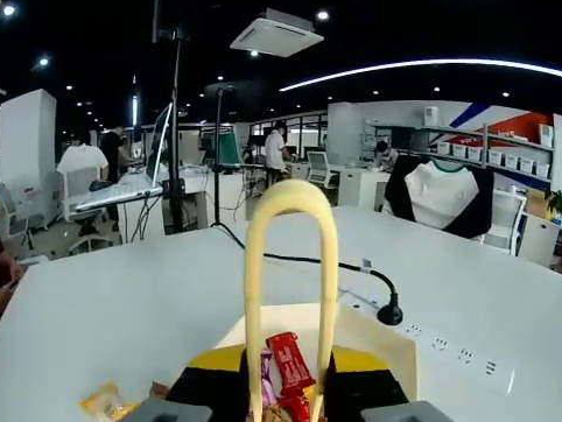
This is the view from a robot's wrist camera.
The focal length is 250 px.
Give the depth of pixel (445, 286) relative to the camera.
36.6 centimetres

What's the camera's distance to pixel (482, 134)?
319.5 centimetres

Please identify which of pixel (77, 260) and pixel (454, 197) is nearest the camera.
pixel (77, 260)

